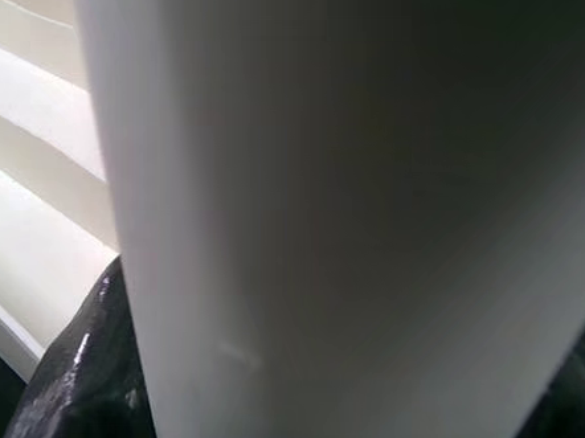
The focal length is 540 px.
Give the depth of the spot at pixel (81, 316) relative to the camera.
6.7 centimeters.

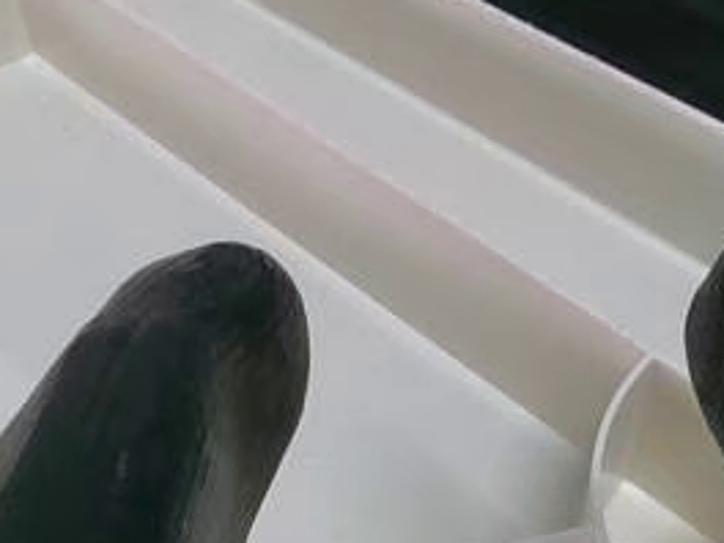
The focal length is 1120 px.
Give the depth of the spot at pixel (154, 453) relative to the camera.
6.8 centimeters.

